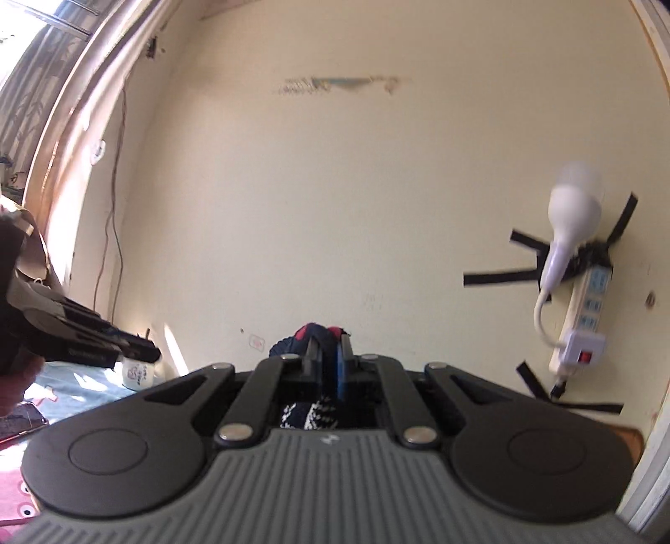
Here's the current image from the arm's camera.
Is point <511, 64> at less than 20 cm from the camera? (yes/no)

no

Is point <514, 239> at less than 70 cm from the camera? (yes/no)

yes

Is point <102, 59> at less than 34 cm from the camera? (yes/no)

no

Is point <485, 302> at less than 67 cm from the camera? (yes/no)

yes

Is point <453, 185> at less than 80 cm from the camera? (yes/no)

yes

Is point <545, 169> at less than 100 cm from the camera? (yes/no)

yes

